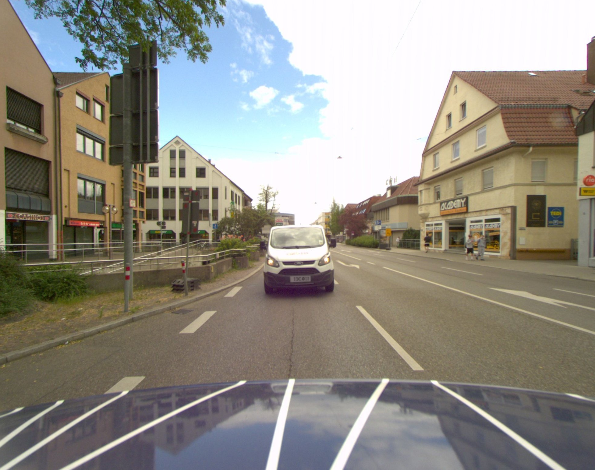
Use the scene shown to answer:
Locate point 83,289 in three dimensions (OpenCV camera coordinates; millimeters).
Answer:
(-5401, 1387, 6875)

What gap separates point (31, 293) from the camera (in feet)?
20.2

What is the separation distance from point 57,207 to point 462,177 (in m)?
29.5

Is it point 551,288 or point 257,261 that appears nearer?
point 551,288

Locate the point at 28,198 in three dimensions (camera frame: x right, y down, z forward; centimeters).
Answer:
(-1569, -212, 1589)

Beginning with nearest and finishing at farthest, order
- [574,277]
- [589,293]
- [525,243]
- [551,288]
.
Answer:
[589,293] < [551,288] < [574,277] < [525,243]

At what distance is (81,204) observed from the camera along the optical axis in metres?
20.0

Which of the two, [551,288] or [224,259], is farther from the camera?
[224,259]

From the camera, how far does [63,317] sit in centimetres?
570

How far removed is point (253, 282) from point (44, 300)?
596cm

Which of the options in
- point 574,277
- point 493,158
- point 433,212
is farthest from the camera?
point 433,212

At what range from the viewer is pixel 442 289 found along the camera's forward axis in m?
8.19

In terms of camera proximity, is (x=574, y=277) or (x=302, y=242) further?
(x=574, y=277)

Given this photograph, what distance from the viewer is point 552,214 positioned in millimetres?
17489

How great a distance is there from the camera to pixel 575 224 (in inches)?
688

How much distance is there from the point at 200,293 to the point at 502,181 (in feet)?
65.8

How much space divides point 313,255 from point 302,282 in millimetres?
859

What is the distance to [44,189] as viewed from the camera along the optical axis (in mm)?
17099

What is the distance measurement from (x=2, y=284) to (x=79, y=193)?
21.4 metres

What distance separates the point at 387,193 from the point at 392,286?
47040mm

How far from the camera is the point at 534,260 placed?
686 inches

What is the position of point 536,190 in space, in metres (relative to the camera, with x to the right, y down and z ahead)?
(14.72, -2.73, 17.43)

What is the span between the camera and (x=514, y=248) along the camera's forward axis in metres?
17.5
